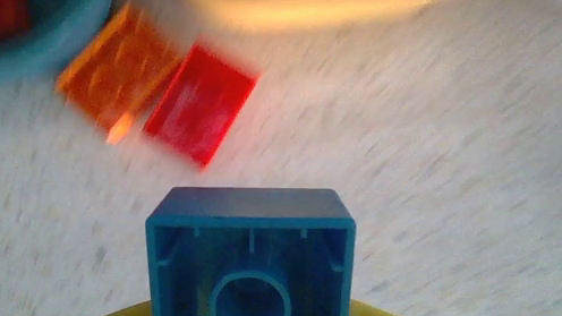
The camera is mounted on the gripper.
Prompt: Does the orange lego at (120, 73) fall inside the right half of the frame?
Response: No

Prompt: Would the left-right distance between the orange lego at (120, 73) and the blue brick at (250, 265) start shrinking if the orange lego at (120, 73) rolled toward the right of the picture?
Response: Yes

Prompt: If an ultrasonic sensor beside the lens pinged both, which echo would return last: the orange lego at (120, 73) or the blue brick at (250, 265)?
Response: The orange lego

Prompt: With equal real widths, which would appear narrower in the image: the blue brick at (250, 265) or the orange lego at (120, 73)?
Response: The orange lego

